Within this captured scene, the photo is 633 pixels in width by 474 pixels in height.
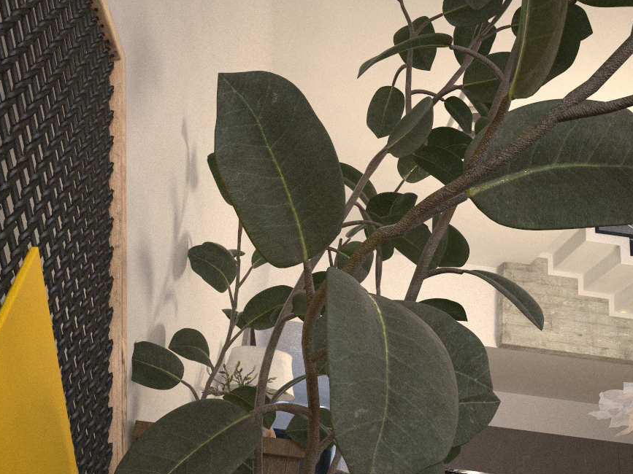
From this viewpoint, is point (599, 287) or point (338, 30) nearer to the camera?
point (338, 30)

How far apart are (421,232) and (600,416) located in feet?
10.1

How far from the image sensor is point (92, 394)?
66 cm

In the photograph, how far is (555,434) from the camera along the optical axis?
7285mm

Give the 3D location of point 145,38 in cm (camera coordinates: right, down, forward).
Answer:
(-34, -39, 131)

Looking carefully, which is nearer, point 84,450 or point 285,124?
point 285,124

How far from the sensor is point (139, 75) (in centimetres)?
129

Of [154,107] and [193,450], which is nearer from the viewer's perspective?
[193,450]

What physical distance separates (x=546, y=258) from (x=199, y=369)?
463cm

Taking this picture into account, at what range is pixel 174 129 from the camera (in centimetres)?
164

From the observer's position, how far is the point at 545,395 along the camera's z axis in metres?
7.72

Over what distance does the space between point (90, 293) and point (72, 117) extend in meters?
0.19

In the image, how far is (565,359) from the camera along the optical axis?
6198mm

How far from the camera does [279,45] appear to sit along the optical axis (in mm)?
3849

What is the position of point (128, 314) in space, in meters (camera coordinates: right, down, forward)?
(-0.41, 0.17, 1.41)

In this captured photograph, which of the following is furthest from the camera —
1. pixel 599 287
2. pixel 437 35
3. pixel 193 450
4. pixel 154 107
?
pixel 599 287

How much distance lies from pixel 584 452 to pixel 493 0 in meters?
7.05

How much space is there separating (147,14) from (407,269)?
5.26 m

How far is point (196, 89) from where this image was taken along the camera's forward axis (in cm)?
185

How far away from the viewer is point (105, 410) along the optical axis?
71 centimetres

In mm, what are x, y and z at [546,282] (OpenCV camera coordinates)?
(2211, 439, 6193)

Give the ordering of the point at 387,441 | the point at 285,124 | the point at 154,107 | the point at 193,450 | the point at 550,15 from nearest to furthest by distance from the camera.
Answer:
the point at 387,441, the point at 550,15, the point at 285,124, the point at 193,450, the point at 154,107

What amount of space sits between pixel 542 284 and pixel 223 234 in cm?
430
